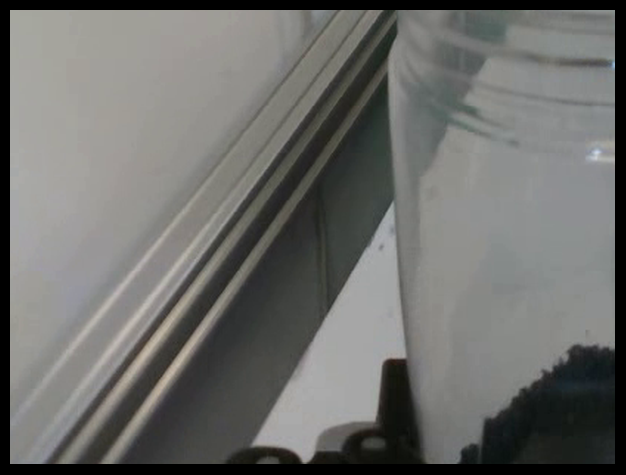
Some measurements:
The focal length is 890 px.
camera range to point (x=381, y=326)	49.7 cm
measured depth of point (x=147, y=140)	67.1 cm
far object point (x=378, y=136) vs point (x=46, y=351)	point (x=378, y=136)
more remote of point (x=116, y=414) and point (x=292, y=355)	point (x=292, y=355)
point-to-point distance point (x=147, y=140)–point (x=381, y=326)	26.5 cm
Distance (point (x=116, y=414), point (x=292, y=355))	29.1 cm
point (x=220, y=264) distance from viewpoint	63.5 cm
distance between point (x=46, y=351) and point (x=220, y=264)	12.7 cm
